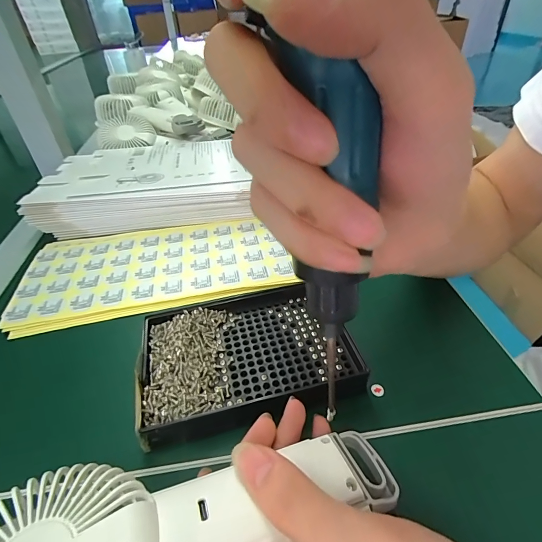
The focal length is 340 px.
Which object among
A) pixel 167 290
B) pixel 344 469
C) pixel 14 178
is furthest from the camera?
pixel 14 178

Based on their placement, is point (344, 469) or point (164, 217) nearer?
point (344, 469)

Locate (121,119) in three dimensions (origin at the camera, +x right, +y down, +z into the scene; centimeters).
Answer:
(-21.8, -22.0, 48.9)

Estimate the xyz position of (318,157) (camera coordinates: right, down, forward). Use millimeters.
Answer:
(14, -34, 101)

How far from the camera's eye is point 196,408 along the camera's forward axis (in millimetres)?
201

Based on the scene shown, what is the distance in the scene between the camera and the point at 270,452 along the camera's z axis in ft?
0.48

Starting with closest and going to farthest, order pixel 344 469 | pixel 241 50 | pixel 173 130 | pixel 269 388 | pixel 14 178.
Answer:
1. pixel 241 50
2. pixel 344 469
3. pixel 269 388
4. pixel 173 130
5. pixel 14 178

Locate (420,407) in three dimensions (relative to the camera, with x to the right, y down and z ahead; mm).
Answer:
(93, 85, 212)

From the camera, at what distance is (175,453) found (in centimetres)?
19.7

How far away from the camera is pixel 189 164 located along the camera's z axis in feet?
1.35

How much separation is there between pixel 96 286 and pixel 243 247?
140mm

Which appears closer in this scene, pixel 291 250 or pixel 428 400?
pixel 291 250

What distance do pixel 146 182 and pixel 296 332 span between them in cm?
25.0

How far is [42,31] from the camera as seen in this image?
1640mm

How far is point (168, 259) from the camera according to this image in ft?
1.09

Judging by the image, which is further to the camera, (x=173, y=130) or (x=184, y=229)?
(x=173, y=130)

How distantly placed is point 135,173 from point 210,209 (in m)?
0.10

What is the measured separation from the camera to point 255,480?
138mm

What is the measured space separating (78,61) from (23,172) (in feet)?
3.13

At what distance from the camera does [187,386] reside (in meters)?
0.21

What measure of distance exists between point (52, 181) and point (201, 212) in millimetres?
179

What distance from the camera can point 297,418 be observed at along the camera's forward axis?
0.19m

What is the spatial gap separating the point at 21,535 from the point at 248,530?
8.2cm
